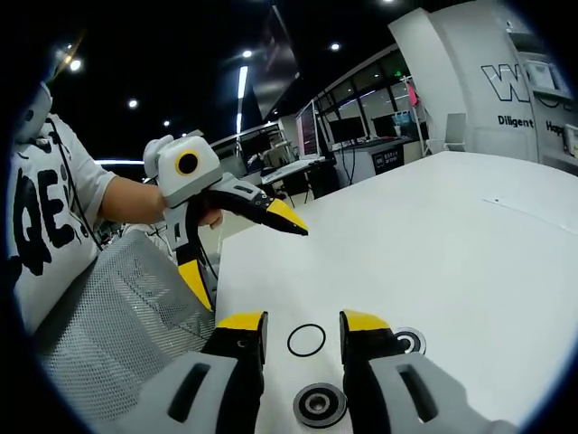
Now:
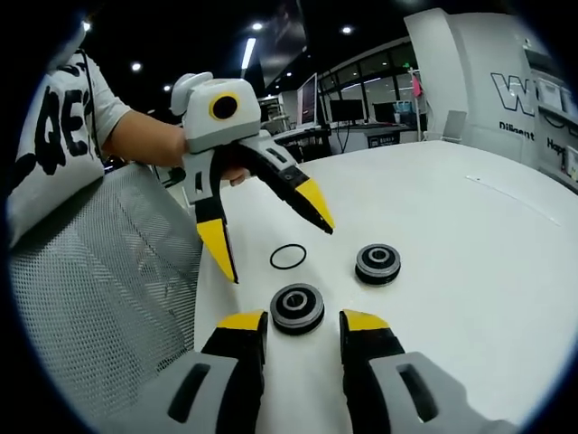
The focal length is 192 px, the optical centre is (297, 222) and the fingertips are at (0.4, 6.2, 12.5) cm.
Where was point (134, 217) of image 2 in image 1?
[142, 291]
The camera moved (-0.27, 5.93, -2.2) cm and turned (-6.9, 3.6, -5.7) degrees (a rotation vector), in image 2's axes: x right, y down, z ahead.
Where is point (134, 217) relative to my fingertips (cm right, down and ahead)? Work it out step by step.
In image 1: (142, 291)
Lens distortion: too large to triangulate
Depth by eye ≈ 18.6 cm
Right of the camera ≈ -21.8 cm
Down from the camera ≈ -0.7 cm
From the fingertips = (right, down, depth) - fingertips = (-21.8, -0.7, 18.6) - (0.4, 6.2, 12.5) = (-22.2, -6.9, 6.1) cm
Between the fingers? no
